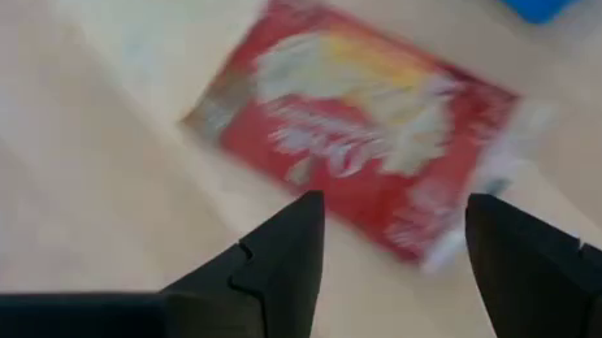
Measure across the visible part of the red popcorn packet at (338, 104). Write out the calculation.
True size ≈ 14.8 cm
Endpoints: (239, 45), (476, 187)
Apparent size = √((476 − 239)² + (187 − 45)²) = 276 px
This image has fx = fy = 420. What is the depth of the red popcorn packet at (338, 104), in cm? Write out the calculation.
Distance from the camera = focal length × true size ÷ apparent size = 420 × 14.8 ÷ 276 = 22.5 cm
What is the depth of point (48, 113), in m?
0.27
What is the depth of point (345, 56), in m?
0.22
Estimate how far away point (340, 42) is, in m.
0.23
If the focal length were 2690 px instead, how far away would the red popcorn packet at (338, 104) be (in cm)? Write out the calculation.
Distance from the camera = focal length × true size ÷ apparent size = 2690 × 14.8 ÷ 276 = 144.2 cm
